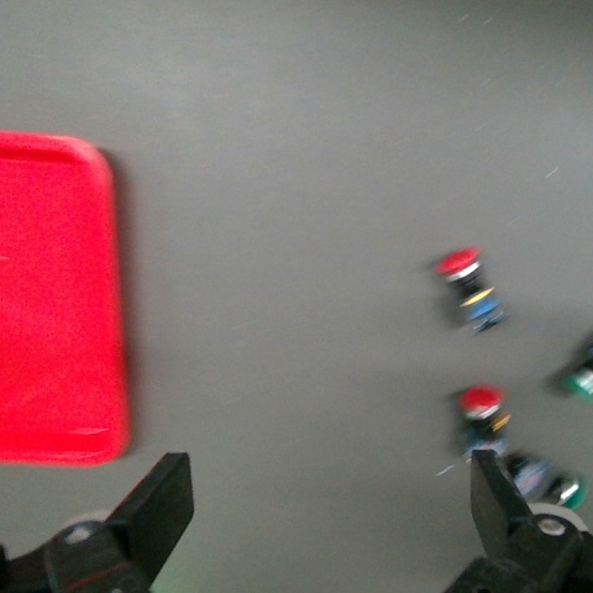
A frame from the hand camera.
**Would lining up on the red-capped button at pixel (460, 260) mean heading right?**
yes

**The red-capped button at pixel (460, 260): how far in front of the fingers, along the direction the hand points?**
0.304 m

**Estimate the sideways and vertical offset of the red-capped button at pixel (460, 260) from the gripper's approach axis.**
0.103 m right and 0.076 m up

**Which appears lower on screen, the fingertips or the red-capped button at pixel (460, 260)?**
the fingertips

